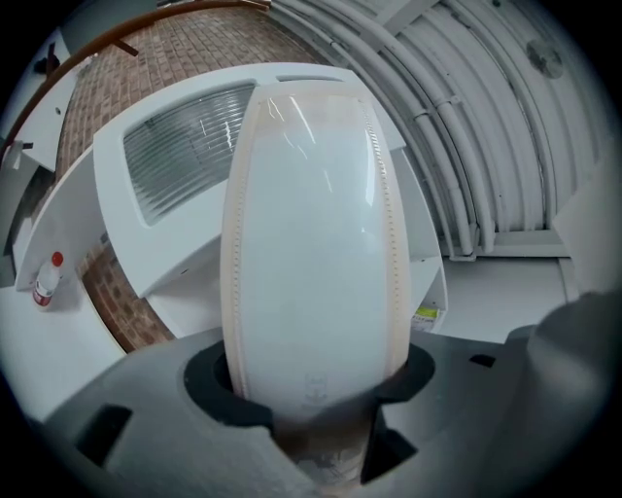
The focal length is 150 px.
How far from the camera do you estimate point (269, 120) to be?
71 millimetres

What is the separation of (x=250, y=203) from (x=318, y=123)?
62 mm

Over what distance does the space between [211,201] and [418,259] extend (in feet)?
2.10

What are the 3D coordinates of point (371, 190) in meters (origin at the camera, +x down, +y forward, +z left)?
(-0.029, 0.067, -0.030)

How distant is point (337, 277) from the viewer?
0.201 ft

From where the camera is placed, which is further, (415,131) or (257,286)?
(415,131)

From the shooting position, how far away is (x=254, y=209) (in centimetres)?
6.5

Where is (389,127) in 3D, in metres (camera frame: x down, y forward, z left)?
(-0.321, 0.299, -0.206)

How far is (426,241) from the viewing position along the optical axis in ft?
1.46

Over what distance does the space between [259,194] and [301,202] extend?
0.84 inches

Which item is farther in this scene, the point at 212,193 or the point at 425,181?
the point at 425,181

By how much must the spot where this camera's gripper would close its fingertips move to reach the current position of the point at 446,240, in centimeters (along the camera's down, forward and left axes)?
(-11.2, 79.9, -104.4)

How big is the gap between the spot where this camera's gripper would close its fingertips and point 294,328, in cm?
5.7

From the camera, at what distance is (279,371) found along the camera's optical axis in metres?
0.06

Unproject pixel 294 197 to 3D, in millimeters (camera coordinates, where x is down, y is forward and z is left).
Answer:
(-23, 65, 8)

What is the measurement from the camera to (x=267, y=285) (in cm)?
6.1

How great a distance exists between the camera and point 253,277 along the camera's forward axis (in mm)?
61

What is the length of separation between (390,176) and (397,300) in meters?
0.06

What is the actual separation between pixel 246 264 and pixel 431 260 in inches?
23.83

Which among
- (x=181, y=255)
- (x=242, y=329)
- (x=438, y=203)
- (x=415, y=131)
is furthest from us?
(x=438, y=203)

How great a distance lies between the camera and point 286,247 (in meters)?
0.06

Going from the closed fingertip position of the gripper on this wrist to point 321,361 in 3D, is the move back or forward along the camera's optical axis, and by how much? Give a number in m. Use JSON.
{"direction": "back", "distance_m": 0.053}

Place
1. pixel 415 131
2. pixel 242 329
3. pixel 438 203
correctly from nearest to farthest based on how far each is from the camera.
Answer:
pixel 242 329, pixel 415 131, pixel 438 203

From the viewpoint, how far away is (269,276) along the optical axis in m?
0.06

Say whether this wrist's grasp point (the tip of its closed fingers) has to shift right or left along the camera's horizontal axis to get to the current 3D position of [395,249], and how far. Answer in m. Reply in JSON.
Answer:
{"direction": "right", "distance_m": 0.031}

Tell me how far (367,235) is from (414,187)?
465 millimetres
